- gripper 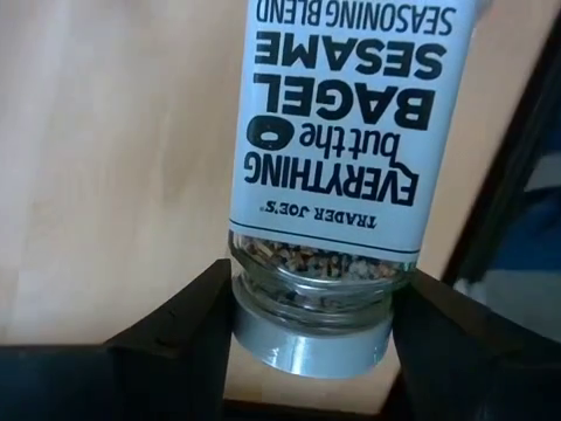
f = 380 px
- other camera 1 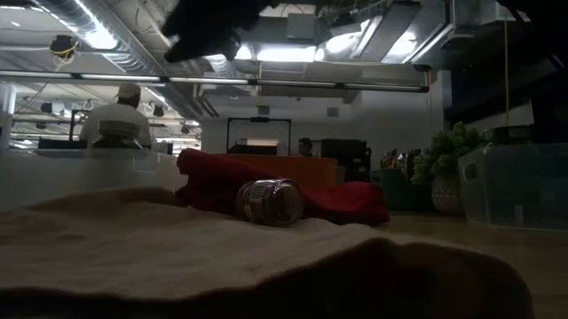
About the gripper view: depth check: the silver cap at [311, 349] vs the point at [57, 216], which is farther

the point at [57, 216]

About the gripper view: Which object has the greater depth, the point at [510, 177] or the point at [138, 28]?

the point at [510, 177]

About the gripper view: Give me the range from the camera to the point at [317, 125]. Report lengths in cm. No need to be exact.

approximately 8 cm

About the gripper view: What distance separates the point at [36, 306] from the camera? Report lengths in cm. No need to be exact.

approximately 18 cm

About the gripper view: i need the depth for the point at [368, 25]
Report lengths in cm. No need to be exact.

approximately 7 cm

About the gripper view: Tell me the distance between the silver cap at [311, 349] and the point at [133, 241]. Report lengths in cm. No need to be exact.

approximately 13 cm

